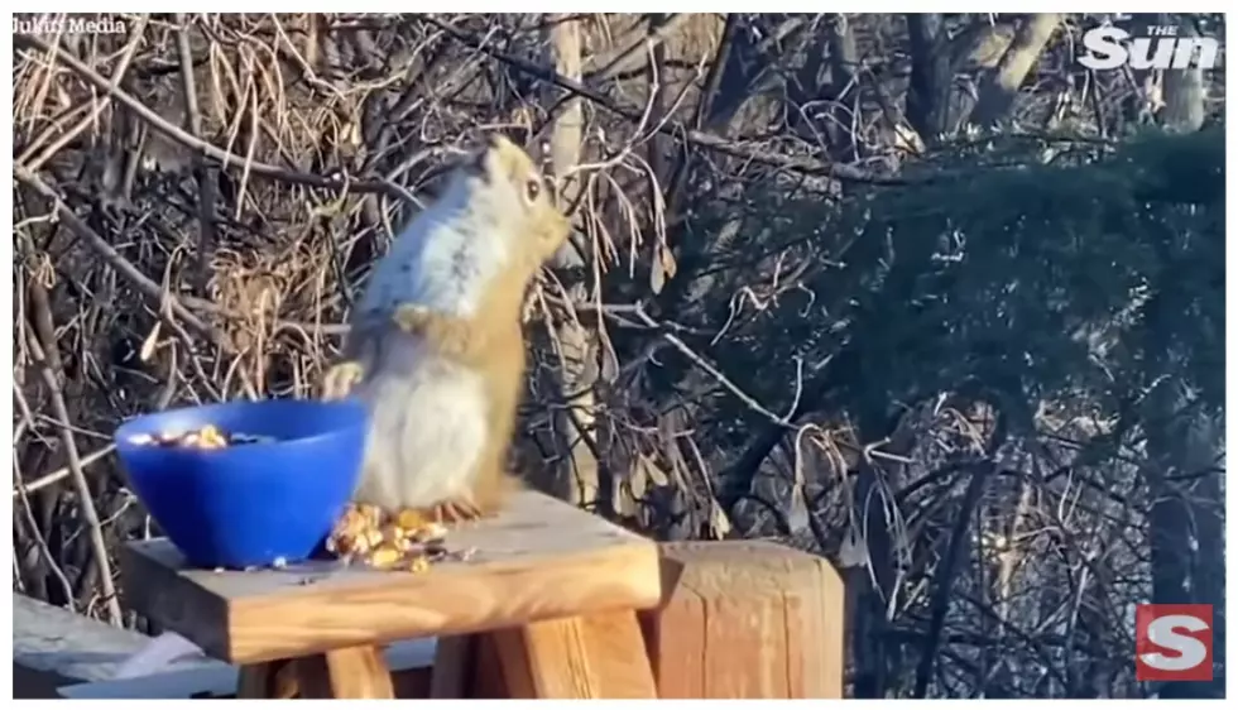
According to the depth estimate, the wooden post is 42.4 inches from the camera.
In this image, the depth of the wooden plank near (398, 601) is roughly 40.8 inches.
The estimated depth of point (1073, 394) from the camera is 44.7 inches.
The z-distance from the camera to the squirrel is 43.3 inches.
